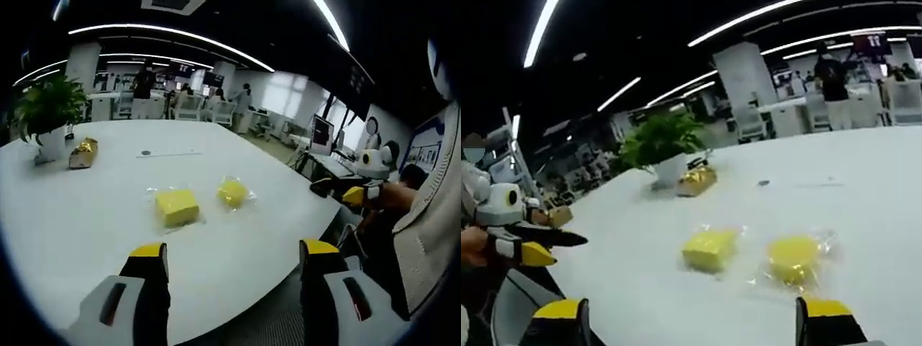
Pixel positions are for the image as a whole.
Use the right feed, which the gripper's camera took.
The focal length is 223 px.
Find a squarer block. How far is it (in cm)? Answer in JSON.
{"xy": [710, 249], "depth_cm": 39.4}
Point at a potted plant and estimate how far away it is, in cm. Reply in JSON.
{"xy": [664, 144], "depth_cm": 88.7}
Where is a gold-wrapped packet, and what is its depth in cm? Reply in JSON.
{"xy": [697, 179], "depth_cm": 79.5}
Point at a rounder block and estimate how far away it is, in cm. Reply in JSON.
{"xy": [794, 258], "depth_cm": 29.8}
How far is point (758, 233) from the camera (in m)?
0.456
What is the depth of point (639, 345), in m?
0.291
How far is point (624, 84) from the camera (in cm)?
476.3
